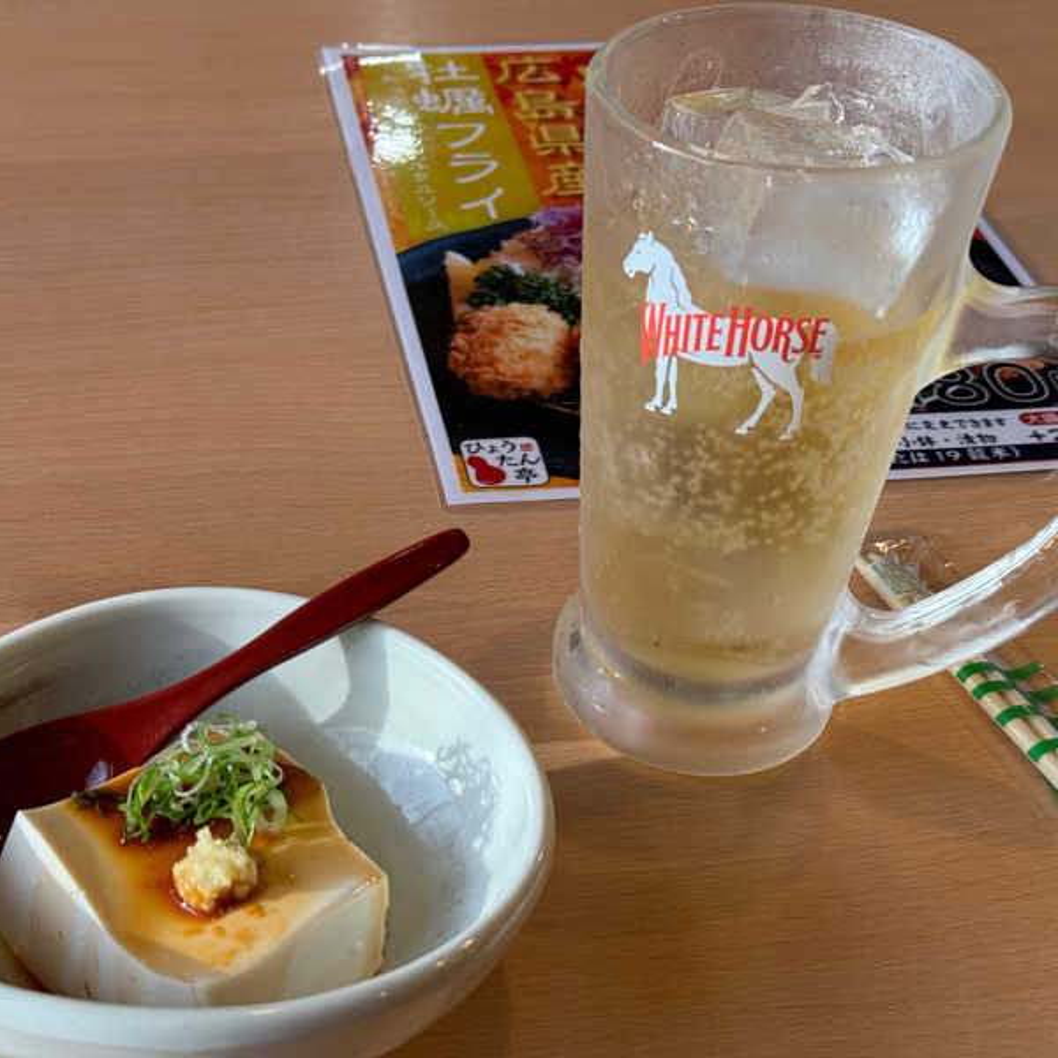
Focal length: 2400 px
what depth is the block of tofu at
(Unit: mm) A rough figure will do.
409
The chopped green onion — depth? (Unit: mm) A rough figure will do.
436
Estimate depth: the red lacquer spoon @ (143, 720). (Unit: mm) A rough figure will do.
460
